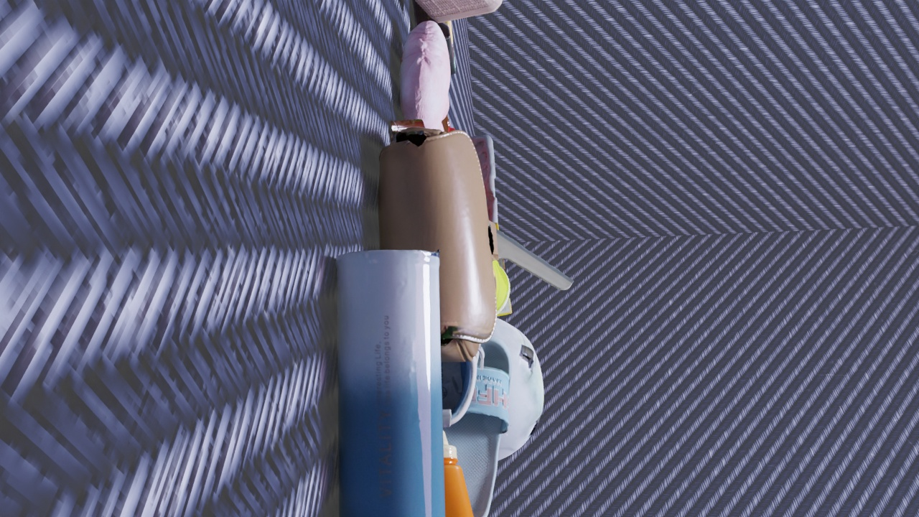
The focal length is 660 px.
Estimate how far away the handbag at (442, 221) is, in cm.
56.0
